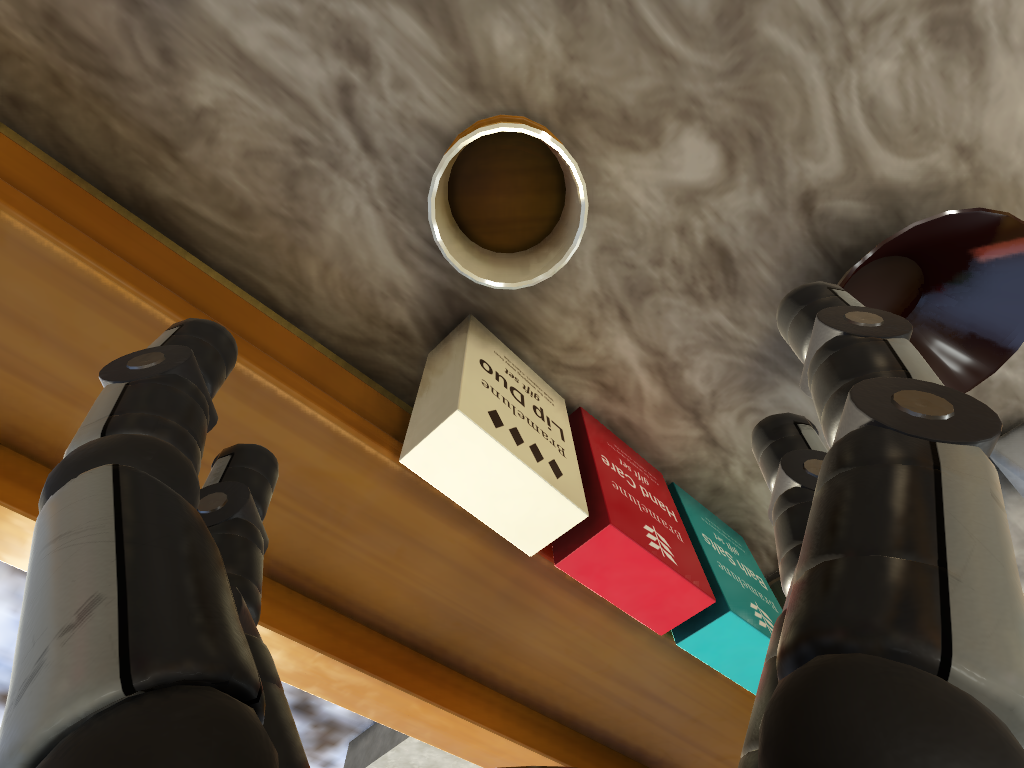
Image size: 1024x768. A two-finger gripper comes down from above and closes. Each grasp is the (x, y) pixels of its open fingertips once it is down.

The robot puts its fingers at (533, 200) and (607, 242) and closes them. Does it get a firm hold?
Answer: Yes

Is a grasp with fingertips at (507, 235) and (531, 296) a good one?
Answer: Yes

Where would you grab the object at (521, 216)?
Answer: [[436, 255], [567, 267]]

